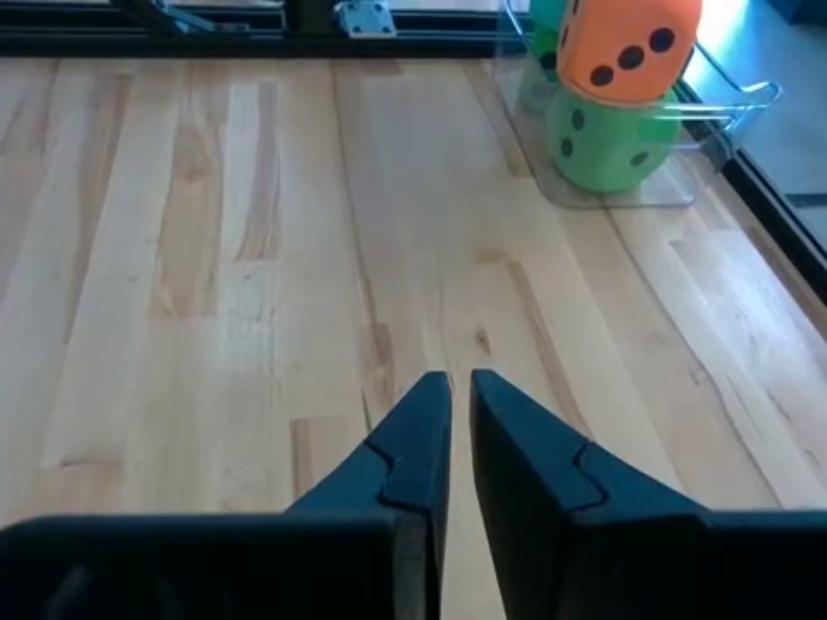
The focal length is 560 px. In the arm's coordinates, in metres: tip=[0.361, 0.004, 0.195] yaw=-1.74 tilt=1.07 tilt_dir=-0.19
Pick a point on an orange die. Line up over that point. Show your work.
Orange die: at (629, 37)
Spot straight below the gripper: below the picture
Gap right in the picture ≈ 0.139 m
Gap up in the picture ≈ 0.334 m
Picture right, in the arm's axes = (cos(yaw), sin(yaw)) = (cos(-1.74), sin(-1.74)) = (-0.168, -0.986)
Picture up, in the arm's axes = (-sin(yaw), cos(yaw)) = (0.986, -0.168)
Move = gap right × picture right + gap up × picture up = 0.139 × (-0.168, -0.986) + 0.334 × (0.986, -0.168) = (0.306, -0.193) m
Target = tip + move = (0.361, 0.004) + (0.306, -0.193) = (0.667, -0.189) m
Distance to move = √(0.306² + (-0.193)²) = 0.362 m
Lined up to begin with (within 0.02 m)? 0.362 ≥ 0.02, so no
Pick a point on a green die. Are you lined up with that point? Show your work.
Green die: at (610, 143)
Spot straight below the gripper: below the picture
Gap right in the picture ≈ 0.149 m
Gap up in the picture ≈ 0.331 m
Picture right, in the arm's axes = (cos(yaw), sin(yaw)) = (cos(-1.74), sin(-1.74)) = (-0.168, -0.986)
Picture up, in the arm's axes = (-sin(yaw), cos(yaw)) = (0.986, -0.168)
Move = gap right × picture right + gap up × picture up = 0.149 × (-0.168, -0.986) + 0.331 × (0.986, -0.168) = (0.301, -0.203) m
Target = tip + move = (0.361, 0.004) + (0.301, -0.203) = (0.662, -0.199) m
Distance to move = √(0.301² + (-0.203)²) = 0.363 m
Lined up (within 0.02 m)? 0.363 ≥ 0.02, so no
